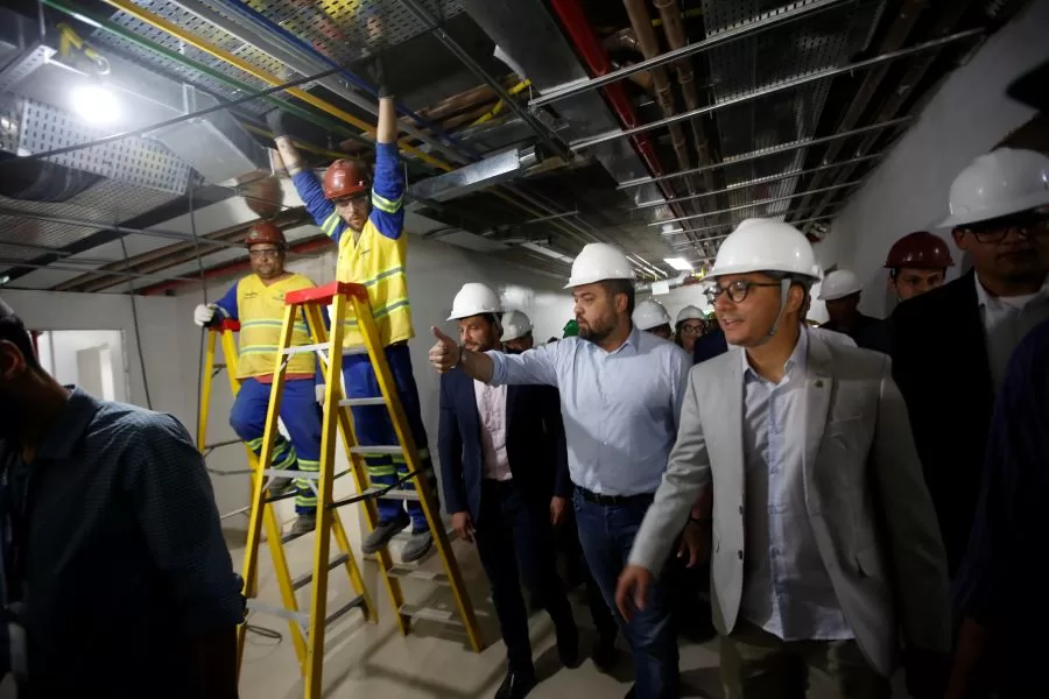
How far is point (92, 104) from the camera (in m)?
1.750
